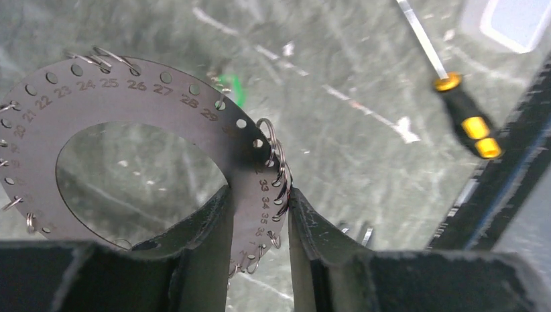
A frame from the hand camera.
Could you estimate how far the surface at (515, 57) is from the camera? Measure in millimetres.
272

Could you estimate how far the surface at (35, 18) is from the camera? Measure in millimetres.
142

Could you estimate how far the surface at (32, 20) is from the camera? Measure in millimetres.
141

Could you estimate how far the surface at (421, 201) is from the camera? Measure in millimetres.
296

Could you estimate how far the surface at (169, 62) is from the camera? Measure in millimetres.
169

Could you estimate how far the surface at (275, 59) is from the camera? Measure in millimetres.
191

